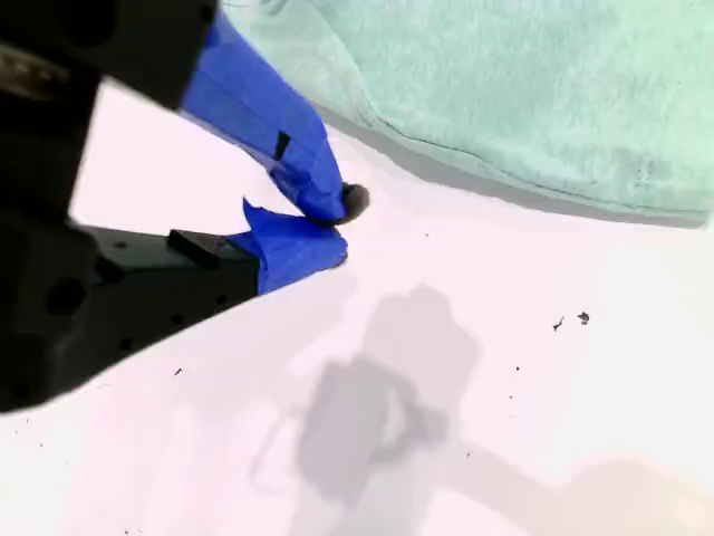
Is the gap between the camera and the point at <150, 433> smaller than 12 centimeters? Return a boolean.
false
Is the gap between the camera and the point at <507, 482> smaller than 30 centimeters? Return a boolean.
true
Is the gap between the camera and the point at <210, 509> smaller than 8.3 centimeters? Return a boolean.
false
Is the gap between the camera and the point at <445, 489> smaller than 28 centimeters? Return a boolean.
true
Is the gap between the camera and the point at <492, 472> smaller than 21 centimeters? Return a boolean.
true
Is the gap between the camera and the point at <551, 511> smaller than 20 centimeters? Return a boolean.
true
